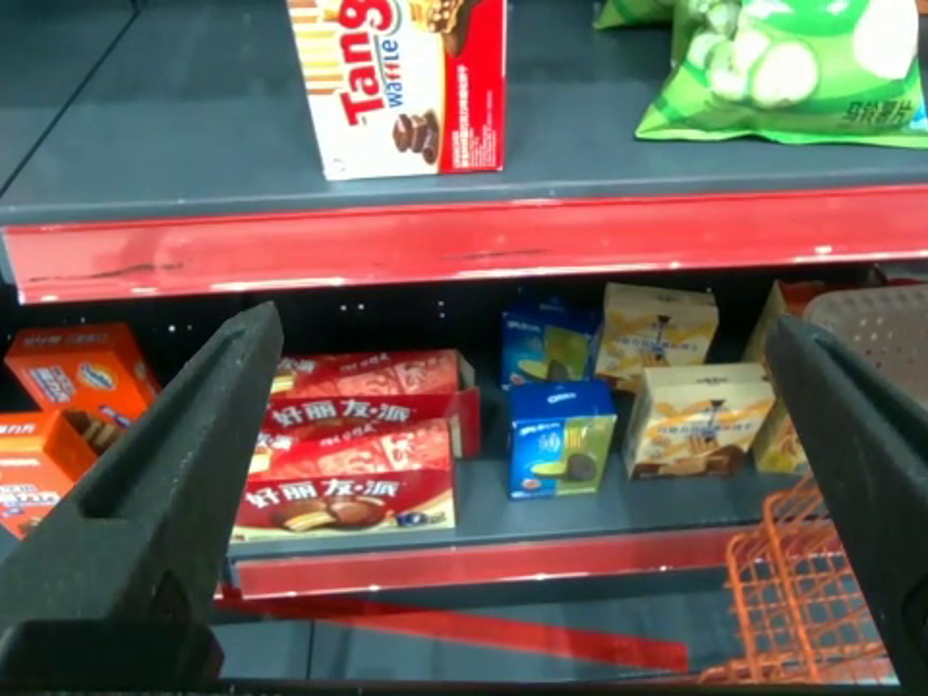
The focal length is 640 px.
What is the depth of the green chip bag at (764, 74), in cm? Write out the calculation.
Real size ≈ 13.2 cm
Edge pixels: (671, 74), (919, 74)
Size in the image = 919 − 671 = 248 px
Depth = focal length × real size ÷ size in the image = 640 × 13.2 ÷ 248 = 34.1 cm
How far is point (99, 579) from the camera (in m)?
0.07
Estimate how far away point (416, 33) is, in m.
0.27
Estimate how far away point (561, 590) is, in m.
0.86
